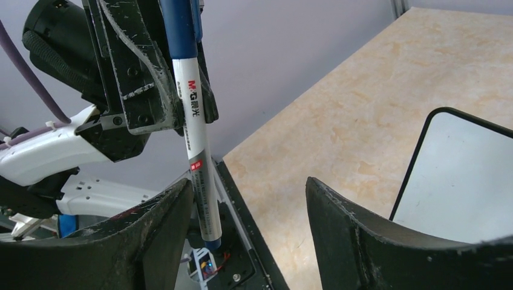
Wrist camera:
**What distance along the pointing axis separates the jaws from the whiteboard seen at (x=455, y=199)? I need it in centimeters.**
5.8

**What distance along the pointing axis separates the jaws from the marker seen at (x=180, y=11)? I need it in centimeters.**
1.7

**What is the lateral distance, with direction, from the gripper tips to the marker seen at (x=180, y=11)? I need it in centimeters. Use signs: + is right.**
-2.3

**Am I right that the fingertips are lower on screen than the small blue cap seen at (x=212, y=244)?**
nope

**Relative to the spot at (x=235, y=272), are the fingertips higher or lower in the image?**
higher

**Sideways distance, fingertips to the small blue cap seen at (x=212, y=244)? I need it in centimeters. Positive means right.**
-2.0

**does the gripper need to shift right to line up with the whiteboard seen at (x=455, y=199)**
yep

